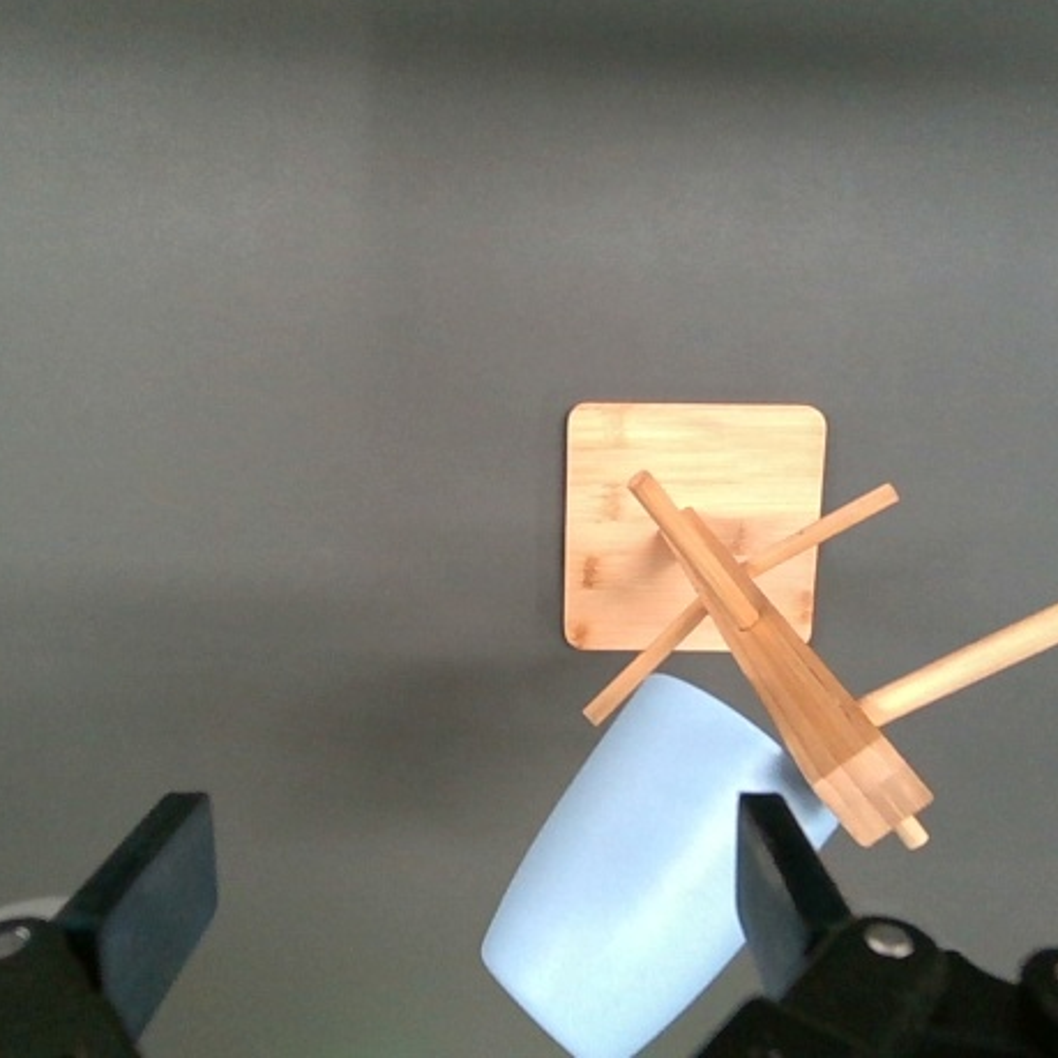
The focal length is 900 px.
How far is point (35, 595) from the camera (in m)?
0.593
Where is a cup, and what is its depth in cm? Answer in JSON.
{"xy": [614, 925], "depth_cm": 26.3}
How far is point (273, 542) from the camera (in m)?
0.582
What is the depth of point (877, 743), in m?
0.239
